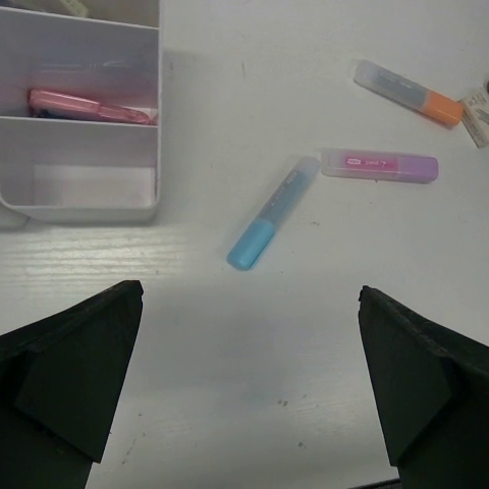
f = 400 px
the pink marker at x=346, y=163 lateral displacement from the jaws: 8.0cm to the right
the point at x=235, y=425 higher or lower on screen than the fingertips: lower
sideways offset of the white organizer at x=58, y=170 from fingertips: 15.5cm to the left
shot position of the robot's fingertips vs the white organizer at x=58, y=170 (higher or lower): lower
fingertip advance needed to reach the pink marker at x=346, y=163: 21.0cm
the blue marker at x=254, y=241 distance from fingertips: 18.3cm
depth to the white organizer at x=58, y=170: 30.9cm
